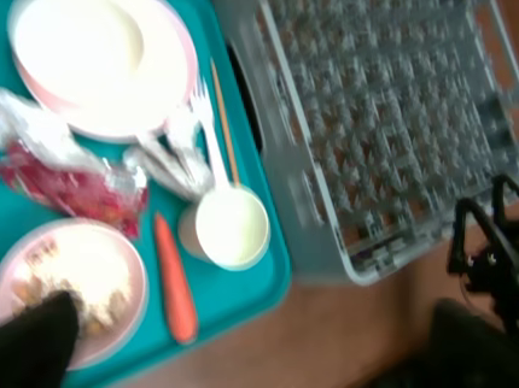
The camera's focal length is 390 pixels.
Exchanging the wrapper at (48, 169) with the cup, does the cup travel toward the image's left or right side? left
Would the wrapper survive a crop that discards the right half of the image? yes
